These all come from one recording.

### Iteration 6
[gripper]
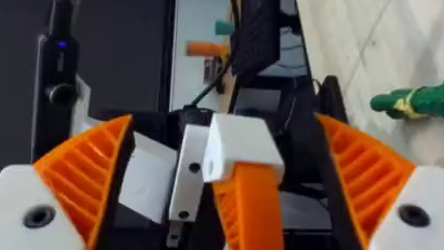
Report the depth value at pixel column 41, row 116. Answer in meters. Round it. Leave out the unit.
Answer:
0.3
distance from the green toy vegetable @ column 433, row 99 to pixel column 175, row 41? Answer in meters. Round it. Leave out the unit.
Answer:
2.2
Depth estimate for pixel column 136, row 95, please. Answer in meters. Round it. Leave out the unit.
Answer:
2.2
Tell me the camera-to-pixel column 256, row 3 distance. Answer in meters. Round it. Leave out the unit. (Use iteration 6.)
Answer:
0.9

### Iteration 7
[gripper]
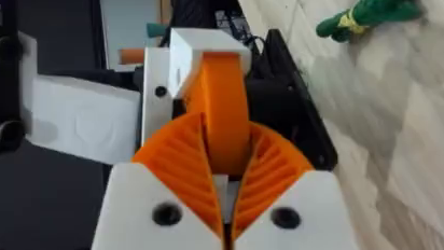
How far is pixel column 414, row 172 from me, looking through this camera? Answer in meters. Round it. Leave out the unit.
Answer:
0.3
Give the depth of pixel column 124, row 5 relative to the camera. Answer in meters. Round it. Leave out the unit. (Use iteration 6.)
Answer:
2.4
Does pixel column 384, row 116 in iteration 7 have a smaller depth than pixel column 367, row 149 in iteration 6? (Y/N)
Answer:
N
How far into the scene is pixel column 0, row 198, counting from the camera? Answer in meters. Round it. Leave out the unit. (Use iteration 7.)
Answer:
1.9
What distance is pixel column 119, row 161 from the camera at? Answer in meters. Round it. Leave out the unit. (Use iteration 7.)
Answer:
0.3
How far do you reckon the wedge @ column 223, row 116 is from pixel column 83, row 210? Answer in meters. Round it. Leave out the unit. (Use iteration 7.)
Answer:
1.9
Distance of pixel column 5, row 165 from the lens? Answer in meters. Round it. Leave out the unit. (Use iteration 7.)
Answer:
2.0
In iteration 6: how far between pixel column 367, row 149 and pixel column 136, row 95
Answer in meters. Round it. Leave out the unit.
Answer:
2.1
